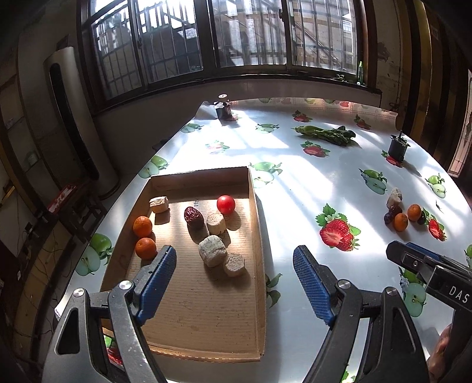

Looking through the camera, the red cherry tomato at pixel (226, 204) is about 28.0 centimetres away.
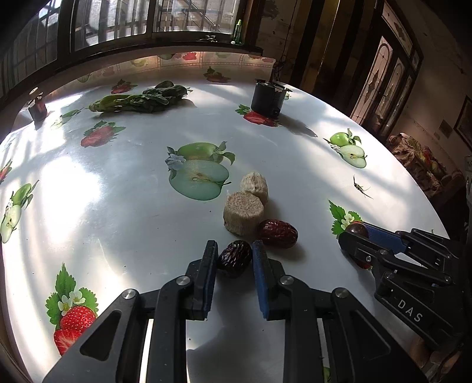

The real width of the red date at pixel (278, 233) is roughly 2.0 centimetres.
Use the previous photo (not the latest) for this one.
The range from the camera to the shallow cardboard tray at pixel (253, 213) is 26.3 centimetres.
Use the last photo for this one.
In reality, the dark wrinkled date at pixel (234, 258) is 1.9 centimetres wide.
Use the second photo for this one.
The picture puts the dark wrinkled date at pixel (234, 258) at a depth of 11.3 centimetres.
